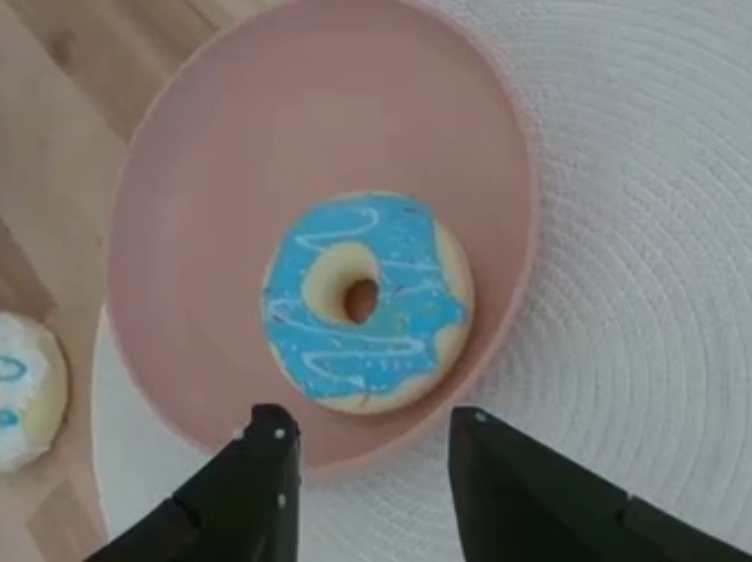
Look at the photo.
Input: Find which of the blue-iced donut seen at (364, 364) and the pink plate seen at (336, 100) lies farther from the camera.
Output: The pink plate is deeper.
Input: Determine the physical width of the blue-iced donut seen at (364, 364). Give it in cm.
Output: 7.8 cm, roughly.
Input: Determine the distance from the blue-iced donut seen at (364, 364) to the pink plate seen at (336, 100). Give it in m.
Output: Somewhere around 0.122 m.
